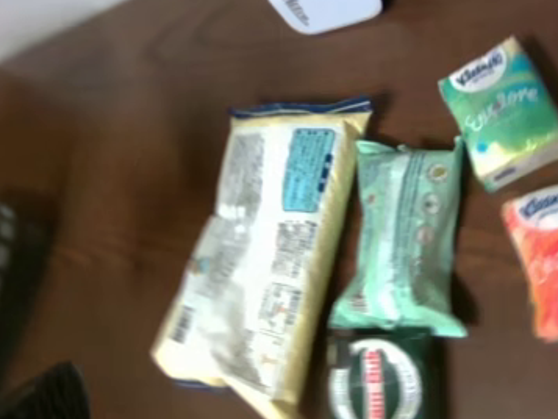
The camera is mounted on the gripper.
What is the remaining forward travel for the fingers to reach the pale green pouch @ (394, 296)? Give it in m. Return JSON. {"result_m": 0.162}
how far ahead along the gripper direction is the packet @ (235, 338)
Give it in m. Return JSON. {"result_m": 0.188}
Does the packet @ (235, 338) lie on the left-hand or right-hand side of the gripper? Return JSON. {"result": "left"}
Should the end effector go left or right so it's aligned with the pale green pouch @ (394, 296)? Return JSON. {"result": "right"}
